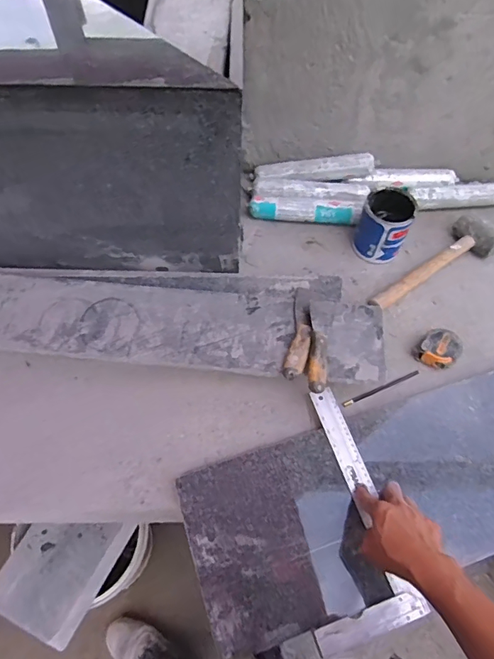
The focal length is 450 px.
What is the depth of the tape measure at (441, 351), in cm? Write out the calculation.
Opposite edges: (415, 349), (462, 349)
True size ≈ 8.7 cm
Apparent size = 462 − 415 = 47 px
Distance = focal length × true size ÷ apparent size = 450 × 8.7 ÷ 47 = 83.3 cm
